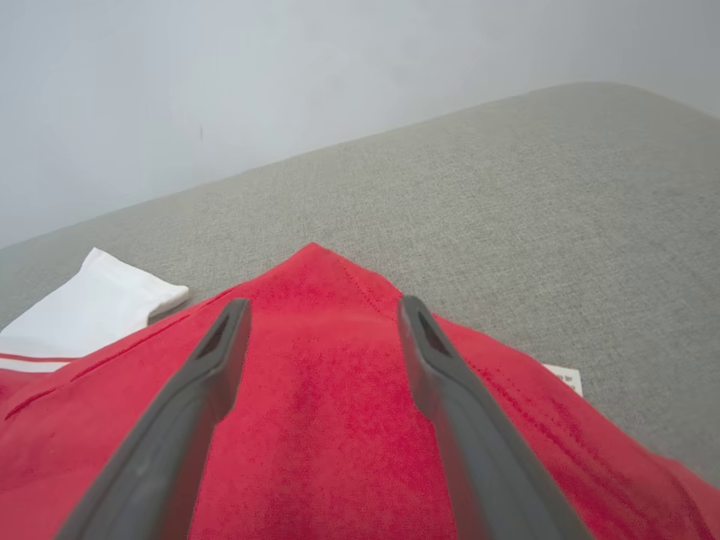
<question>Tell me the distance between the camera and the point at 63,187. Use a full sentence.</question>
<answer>The z-distance from the camera to the point at 63,187 is 56.3 centimeters.</answer>
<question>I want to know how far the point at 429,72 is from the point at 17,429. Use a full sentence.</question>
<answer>The estimated distance from the point at 17,429 to the point at 429,72 is 58.7 centimeters.</answer>
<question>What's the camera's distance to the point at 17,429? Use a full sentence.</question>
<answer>Looking through the camera, the point at 17,429 is about 15.2 centimeters away.</answer>
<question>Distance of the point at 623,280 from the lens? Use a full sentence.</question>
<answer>The depth of the point at 623,280 is 18.6 centimeters.</answer>
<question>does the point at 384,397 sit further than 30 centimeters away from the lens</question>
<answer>nope</answer>
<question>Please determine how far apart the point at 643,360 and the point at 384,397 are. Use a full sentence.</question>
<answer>The straight-line distance between the point at 643,360 and the point at 384,397 is 11.0 centimeters.</answer>
